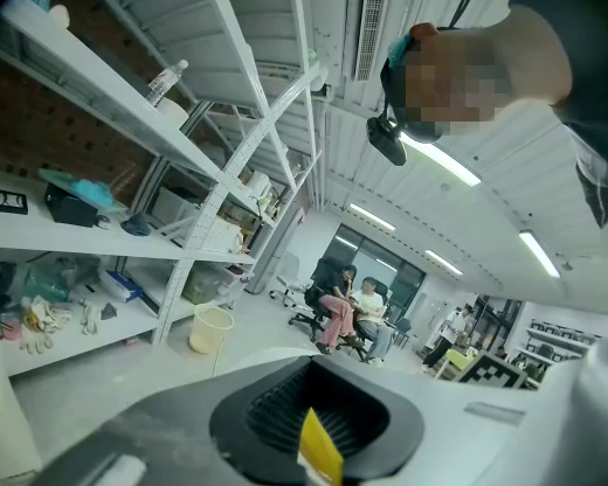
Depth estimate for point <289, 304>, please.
Point <289, 304> lies at roughly 2.85 metres from the camera.
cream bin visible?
yes
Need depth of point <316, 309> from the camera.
Seen from the camera, point <316, 309> lies at a depth of 2.12 metres.
